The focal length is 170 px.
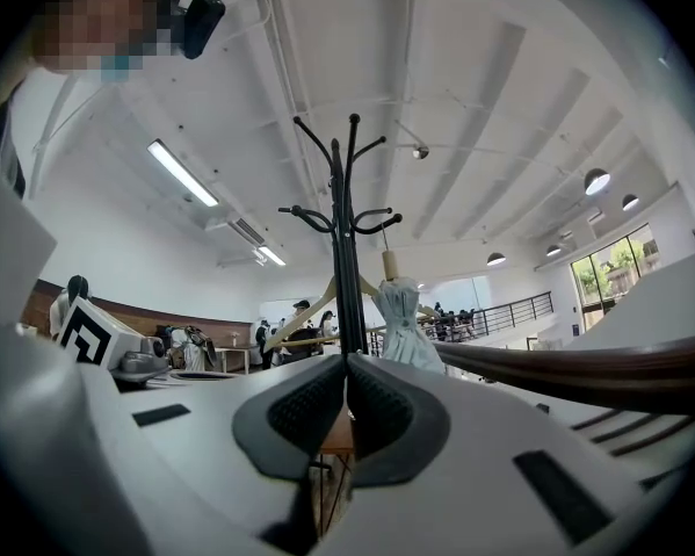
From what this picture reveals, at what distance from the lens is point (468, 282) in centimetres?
514.4

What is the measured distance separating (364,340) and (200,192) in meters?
2.73

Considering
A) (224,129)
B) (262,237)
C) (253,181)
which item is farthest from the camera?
(262,237)

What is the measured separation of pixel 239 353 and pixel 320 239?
3557 millimetres

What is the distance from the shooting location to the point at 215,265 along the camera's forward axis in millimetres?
3553

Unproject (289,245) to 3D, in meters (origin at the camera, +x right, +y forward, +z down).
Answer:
(-1.535, 4.456, -0.856)

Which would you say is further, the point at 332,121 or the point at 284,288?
the point at 284,288

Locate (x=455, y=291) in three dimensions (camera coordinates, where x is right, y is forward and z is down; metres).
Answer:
(3.491, 5.186, 0.470)

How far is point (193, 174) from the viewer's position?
1527 millimetres

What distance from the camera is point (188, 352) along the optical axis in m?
1.97

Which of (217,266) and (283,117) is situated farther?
(217,266)

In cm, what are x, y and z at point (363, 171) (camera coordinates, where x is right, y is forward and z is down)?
(28.3, 269.4, -181.7)

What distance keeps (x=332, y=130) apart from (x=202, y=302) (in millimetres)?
4050

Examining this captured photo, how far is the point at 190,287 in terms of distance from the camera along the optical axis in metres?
2.87

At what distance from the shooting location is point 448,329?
5095 mm

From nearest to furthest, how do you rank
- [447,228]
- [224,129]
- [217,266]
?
[224,129]
[217,266]
[447,228]

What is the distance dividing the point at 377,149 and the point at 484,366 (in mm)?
2936

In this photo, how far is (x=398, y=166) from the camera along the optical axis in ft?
8.53

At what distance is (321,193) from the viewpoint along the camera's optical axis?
2.86 meters

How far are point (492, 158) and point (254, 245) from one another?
4736 mm

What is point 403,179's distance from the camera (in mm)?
2879

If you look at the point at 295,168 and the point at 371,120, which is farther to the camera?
the point at 295,168

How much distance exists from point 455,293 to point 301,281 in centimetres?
481.0
